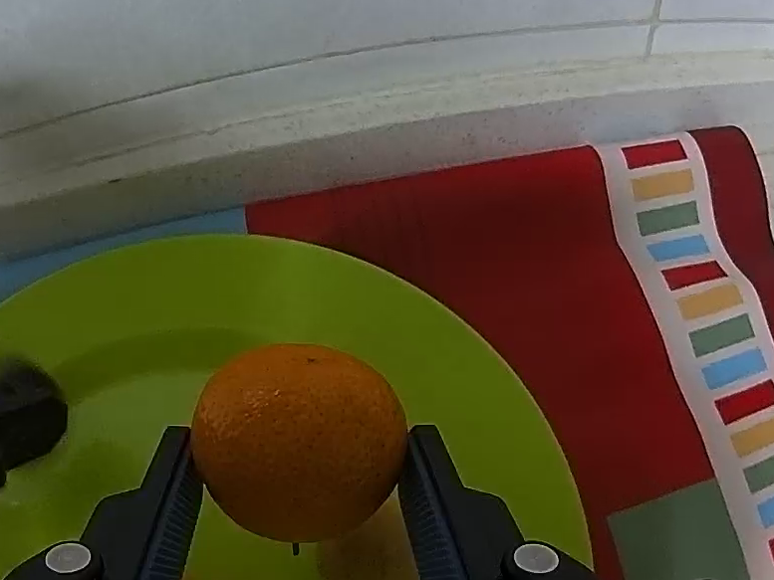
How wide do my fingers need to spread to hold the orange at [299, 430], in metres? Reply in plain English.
I'd say 0.037m.
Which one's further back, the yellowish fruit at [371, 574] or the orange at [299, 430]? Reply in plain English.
It's the yellowish fruit.
